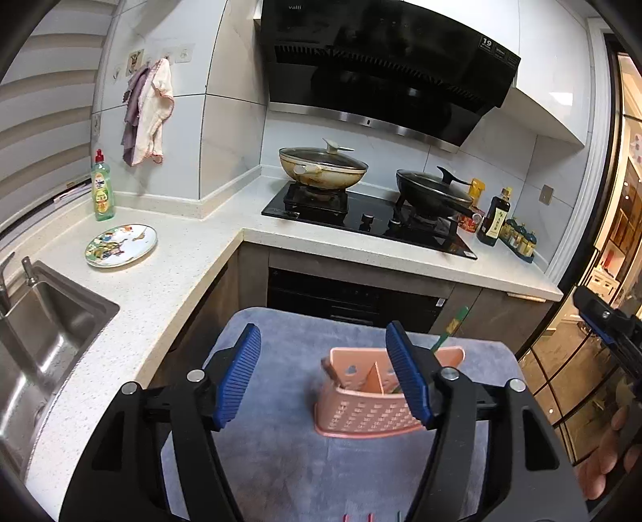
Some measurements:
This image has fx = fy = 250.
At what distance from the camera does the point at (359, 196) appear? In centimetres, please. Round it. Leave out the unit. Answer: 107
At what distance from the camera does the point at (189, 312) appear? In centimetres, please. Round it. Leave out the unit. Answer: 40
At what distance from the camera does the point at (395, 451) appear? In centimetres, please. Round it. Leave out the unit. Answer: 27
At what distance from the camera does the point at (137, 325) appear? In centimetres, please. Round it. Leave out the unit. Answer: 31
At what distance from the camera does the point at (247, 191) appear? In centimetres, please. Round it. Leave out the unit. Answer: 90
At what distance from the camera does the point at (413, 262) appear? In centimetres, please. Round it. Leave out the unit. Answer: 66
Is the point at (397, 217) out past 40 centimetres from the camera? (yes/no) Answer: Yes.
